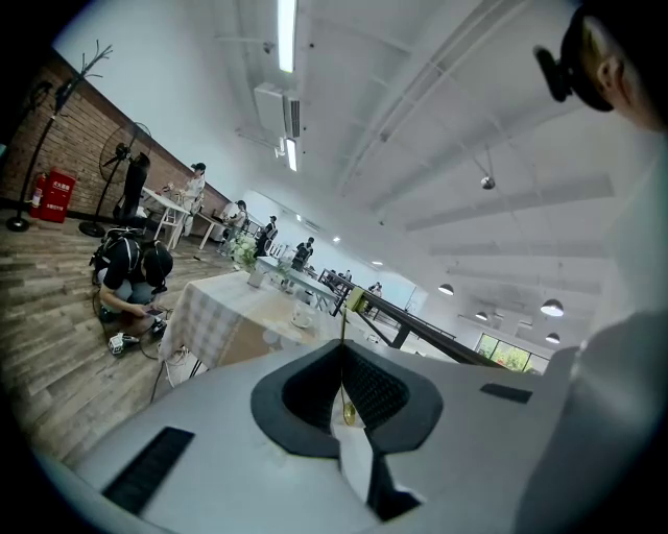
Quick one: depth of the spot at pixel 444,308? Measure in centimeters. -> 520.4 cm.
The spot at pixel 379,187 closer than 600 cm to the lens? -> Yes.
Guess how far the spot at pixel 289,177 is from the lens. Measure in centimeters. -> 449.8 cm.
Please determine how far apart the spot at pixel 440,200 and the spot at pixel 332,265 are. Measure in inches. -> 140.6 in.
